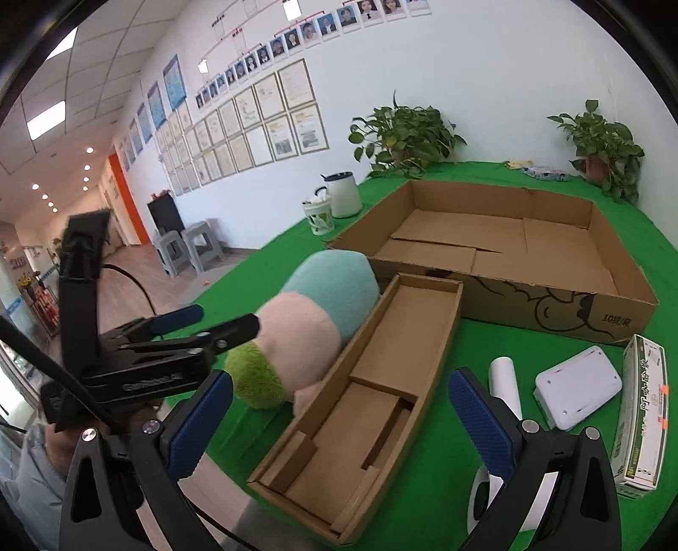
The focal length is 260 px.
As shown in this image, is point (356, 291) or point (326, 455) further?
point (356, 291)

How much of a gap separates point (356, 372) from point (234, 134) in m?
2.591

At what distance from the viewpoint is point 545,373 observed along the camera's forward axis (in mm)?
186

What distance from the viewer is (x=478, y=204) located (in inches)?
21.51

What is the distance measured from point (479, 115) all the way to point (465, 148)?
213 mm

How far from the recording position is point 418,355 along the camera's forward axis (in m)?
0.222

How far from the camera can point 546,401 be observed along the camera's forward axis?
160 mm

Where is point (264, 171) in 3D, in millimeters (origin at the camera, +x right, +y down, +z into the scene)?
(-668, -1080, 2073)

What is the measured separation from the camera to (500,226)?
0.463 metres

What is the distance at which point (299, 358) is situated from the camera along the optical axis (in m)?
0.219

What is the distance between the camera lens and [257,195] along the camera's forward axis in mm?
2303

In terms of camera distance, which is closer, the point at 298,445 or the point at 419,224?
the point at 298,445

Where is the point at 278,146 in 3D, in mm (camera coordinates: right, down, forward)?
(-494, -1187, 1831)

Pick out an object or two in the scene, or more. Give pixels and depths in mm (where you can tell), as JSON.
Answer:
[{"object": "white rounded box", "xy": [576, 390]}, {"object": "narrow cardboard tray", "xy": [382, 373], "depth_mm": 216}, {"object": "green-printed carton", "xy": [640, 415]}, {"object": "large cardboard box", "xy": [509, 254], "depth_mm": 378}]

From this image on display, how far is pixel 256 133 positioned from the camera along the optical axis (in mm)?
1857

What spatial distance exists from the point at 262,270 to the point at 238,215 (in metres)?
2.479

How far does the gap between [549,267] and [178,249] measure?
3.906 metres

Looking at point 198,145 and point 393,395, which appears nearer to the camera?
point 393,395
